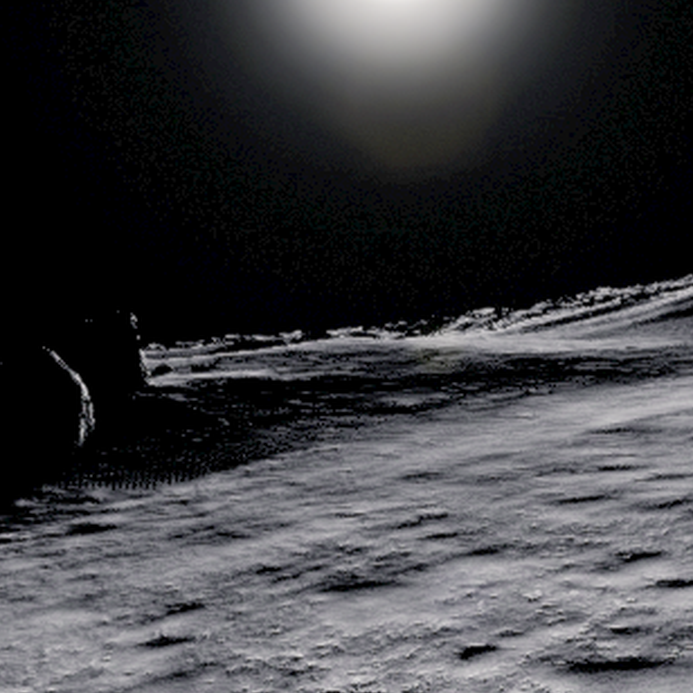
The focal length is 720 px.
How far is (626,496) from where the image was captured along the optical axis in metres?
10.6

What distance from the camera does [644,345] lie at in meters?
29.0

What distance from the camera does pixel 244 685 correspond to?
6637 mm

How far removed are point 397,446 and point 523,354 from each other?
12.9 metres

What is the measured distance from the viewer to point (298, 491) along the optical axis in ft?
49.7

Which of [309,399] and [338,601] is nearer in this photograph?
[338,601]

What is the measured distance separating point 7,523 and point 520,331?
43940 millimetres

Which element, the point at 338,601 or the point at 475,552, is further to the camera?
the point at 475,552

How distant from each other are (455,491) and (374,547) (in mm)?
2945

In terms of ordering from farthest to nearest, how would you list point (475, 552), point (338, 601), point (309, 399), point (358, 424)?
point (309, 399)
point (358, 424)
point (475, 552)
point (338, 601)

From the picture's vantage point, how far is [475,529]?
10.4 meters

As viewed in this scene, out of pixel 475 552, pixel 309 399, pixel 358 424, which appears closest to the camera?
pixel 475 552

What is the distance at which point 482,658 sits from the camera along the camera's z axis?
6.07 metres

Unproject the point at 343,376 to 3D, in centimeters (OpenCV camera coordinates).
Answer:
(1, 136, 2853)

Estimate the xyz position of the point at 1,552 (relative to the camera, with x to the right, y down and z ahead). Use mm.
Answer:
(-6660, 4151, 14730)

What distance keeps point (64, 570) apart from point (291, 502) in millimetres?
4137

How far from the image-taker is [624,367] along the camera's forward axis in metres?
24.0

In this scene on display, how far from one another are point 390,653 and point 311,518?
246 inches

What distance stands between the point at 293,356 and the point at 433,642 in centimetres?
2811

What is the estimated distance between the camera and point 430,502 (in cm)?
1241

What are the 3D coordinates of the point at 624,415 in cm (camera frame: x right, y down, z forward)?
(693, 173, 1706)

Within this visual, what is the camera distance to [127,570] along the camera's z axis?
38.7 ft

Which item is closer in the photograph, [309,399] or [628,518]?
[628,518]
